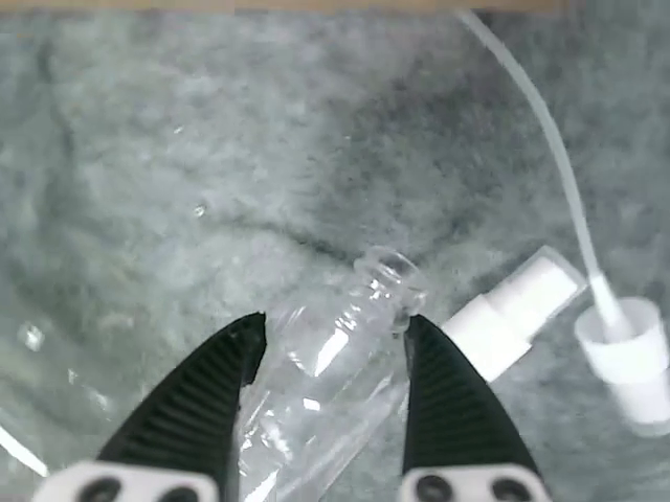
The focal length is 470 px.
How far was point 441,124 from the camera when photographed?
13.8 centimetres

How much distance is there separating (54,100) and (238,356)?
0.100 m

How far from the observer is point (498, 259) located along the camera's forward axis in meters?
0.155

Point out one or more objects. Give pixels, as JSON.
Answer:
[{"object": "uncapped bottle", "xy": [315, 368]}]

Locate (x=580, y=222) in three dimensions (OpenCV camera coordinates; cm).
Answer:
(7.7, -0.9, 14.8)

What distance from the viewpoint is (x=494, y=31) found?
4.99 inches

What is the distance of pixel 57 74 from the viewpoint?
0.464 feet

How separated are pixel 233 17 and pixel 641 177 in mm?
126

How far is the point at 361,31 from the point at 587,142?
0.235 ft

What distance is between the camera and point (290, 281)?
16.5 cm

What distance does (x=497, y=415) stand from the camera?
9.3 centimetres

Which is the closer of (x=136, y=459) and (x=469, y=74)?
(x=136, y=459)

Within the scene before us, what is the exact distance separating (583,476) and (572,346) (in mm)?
64

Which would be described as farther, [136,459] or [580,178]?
[580,178]

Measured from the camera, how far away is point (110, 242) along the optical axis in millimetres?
164

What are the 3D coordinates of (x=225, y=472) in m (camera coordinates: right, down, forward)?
(-0.018, 0.038, 0.081)

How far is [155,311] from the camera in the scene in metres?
0.174
